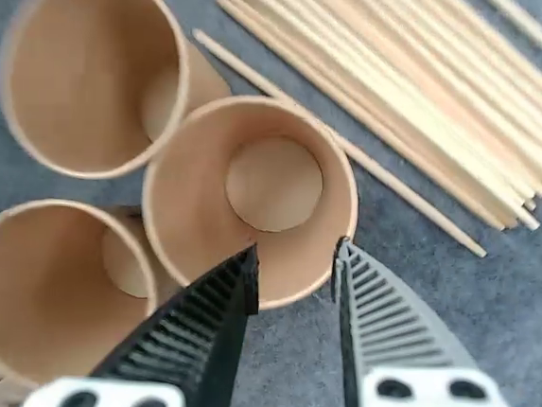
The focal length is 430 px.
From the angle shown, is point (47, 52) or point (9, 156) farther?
point (9, 156)

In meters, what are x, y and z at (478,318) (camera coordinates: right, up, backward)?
(0.107, -0.060, -0.221)

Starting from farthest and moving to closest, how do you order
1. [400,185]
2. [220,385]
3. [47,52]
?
[400,185], [47,52], [220,385]

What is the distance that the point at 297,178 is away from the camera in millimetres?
234

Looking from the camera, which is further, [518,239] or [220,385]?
[518,239]

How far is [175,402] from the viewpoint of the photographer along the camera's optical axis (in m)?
0.075

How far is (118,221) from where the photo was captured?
6.80 inches

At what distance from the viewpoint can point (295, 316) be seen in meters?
0.242

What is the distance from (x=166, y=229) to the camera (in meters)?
0.179

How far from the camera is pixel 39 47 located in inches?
6.76

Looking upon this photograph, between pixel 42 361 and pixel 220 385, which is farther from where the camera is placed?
pixel 42 361

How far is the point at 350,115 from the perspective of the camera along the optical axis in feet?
0.739

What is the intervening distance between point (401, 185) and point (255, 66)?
101 millimetres

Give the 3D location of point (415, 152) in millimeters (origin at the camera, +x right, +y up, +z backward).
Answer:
(74, 26, -216)

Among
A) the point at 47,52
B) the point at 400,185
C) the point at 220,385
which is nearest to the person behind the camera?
the point at 220,385

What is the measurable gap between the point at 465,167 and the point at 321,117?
7.7cm

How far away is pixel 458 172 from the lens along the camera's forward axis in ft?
0.690

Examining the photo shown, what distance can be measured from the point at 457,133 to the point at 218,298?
0.523 ft

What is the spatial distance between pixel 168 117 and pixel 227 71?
0.043m

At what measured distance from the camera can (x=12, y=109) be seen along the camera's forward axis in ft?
0.535

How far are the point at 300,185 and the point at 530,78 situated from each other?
12.6cm

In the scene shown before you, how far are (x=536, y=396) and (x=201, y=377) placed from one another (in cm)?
21.5

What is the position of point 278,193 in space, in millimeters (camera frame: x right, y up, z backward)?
(4, 6, -237)
